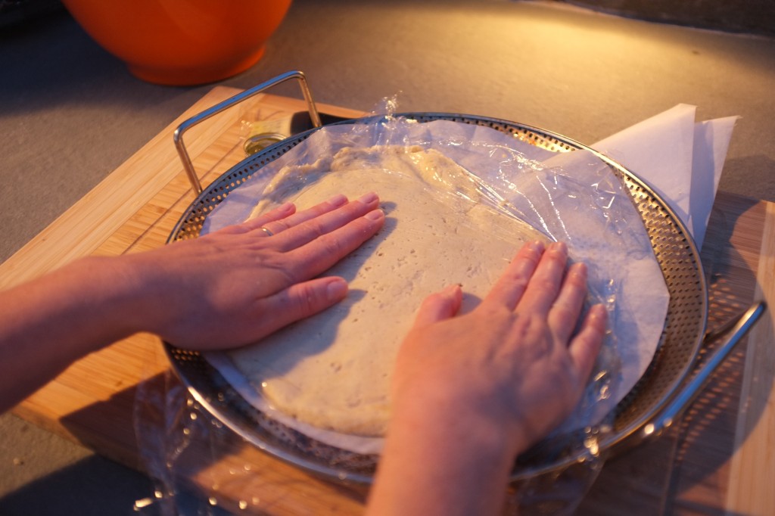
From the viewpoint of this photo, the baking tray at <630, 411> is 39 cm away.
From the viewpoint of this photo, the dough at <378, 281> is 45 cm away.
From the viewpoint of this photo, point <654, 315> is 43 cm away.
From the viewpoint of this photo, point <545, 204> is 50 cm away.
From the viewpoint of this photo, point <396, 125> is 58 cm away.
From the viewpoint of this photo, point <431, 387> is 34 cm away.
